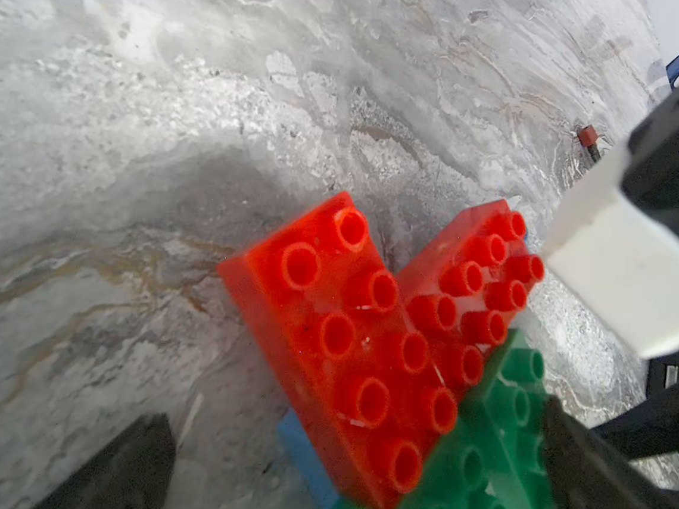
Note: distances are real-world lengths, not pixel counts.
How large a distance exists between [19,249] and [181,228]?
0.034 m

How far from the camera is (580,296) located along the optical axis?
0.079m

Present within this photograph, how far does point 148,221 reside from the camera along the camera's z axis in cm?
10.7

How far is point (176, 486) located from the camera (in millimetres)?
105

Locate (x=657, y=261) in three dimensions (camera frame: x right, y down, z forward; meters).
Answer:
(0.055, 0.001, 0.067)

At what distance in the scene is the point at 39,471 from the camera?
0.091 meters

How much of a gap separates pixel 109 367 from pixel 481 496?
0.309 feet

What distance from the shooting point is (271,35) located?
136 mm

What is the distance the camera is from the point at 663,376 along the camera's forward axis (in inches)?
10.56

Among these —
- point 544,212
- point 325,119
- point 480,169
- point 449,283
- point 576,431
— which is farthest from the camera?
point 544,212

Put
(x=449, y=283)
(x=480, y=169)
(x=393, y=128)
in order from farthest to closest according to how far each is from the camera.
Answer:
(x=480, y=169) > (x=393, y=128) > (x=449, y=283)

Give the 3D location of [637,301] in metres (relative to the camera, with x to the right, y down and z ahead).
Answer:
(0.055, 0.008, 0.073)

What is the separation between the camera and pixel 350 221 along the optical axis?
95mm

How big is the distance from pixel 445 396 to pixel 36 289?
0.096 metres

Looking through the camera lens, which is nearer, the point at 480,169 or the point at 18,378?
the point at 18,378

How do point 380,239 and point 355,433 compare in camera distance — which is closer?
point 355,433

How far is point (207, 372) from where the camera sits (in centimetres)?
11.2

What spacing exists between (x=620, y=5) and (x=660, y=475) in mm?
416

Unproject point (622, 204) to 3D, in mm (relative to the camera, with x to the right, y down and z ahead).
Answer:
(49, -8, 66)

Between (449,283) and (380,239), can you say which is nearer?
(449,283)

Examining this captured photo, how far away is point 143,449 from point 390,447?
0.171ft

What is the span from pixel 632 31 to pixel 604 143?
0.683ft

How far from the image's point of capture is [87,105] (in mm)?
102
